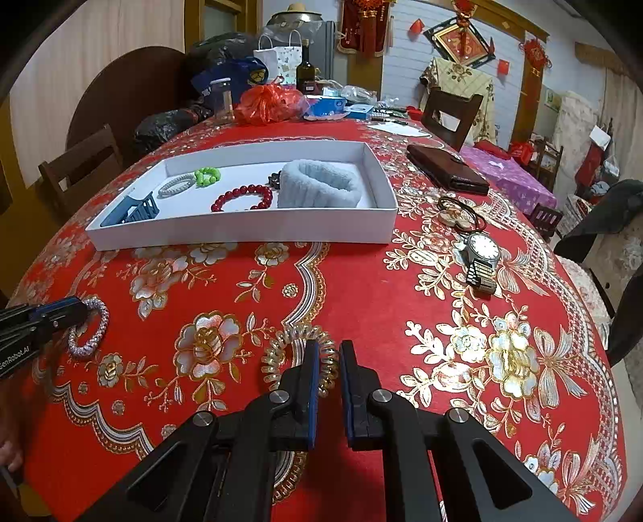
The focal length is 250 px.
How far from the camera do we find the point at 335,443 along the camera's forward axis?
0.102 meters

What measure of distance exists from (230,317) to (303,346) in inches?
2.05

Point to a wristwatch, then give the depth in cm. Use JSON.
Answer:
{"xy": [482, 257], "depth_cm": 17.9}

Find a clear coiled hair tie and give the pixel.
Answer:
[281,353]

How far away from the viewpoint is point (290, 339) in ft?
0.465

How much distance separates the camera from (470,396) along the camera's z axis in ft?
0.371

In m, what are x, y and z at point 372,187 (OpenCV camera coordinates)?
(0.057, -0.114, 0.270)

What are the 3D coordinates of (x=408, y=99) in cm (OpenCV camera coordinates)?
(94.5, -206.0, 205.7)

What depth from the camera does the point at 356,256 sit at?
0.631ft

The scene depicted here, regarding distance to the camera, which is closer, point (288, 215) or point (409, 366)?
point (409, 366)

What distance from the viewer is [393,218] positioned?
18.2cm

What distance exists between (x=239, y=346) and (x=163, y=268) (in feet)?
0.370

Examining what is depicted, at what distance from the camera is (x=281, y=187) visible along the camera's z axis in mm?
198

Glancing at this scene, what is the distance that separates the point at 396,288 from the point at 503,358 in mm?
93

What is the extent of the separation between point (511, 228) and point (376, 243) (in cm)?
19.5

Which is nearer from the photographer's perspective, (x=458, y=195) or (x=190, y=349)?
(x=190, y=349)

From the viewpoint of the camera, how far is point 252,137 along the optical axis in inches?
19.00

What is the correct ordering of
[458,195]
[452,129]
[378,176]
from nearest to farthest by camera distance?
1. [378,176]
2. [458,195]
3. [452,129]

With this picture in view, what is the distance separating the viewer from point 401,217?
0.770 ft
